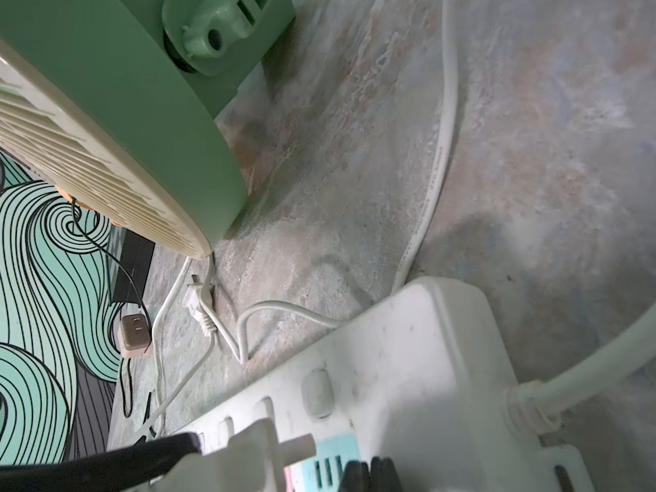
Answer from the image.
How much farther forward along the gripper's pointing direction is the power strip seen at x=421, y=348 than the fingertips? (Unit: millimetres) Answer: 9
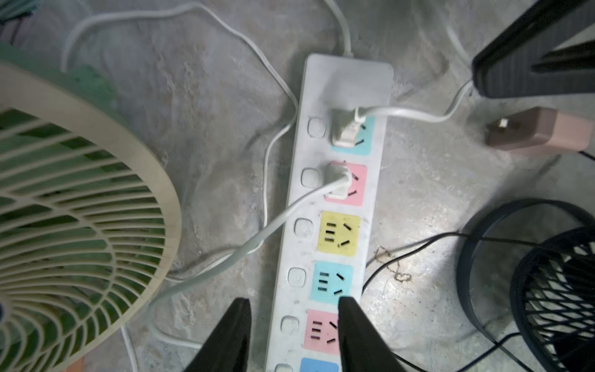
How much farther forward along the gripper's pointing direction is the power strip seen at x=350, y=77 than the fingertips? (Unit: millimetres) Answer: 134
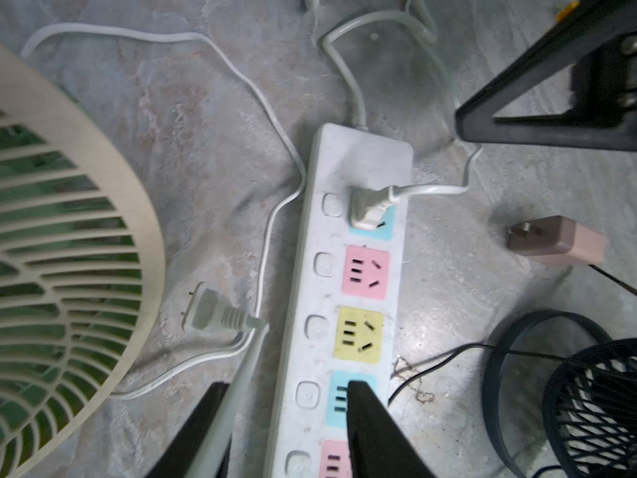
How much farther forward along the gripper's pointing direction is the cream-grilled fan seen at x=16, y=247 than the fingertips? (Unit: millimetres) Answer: 21
